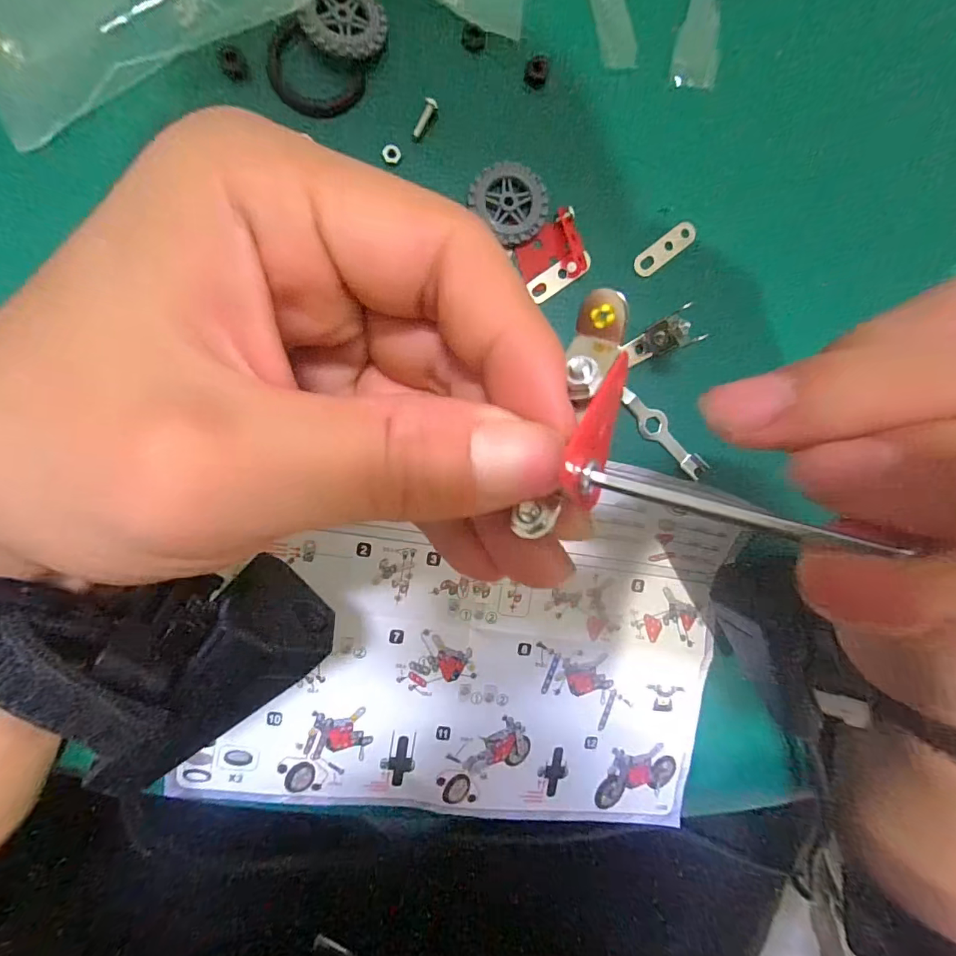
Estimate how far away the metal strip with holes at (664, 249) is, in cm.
20.4
